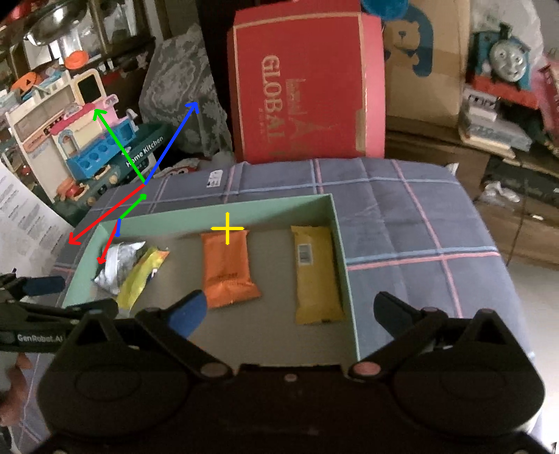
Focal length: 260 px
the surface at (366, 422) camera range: 38 mm
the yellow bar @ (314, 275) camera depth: 294 mm
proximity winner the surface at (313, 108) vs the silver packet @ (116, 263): the silver packet @ (116, 263)
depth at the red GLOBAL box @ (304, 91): 474 mm
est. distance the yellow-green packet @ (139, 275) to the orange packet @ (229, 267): 131 mm
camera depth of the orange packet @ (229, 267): 302 mm
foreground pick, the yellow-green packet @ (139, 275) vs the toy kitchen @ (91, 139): the yellow-green packet
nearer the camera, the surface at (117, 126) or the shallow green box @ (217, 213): the shallow green box @ (217, 213)
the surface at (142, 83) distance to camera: 939 mm
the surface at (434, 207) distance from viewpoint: 367 mm
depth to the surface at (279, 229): 361 mm
